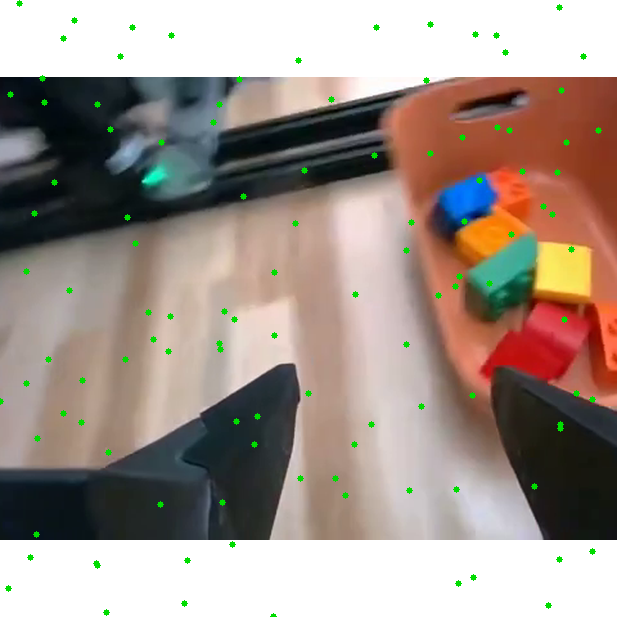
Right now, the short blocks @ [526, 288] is 153 millimeters from the gripper tips.
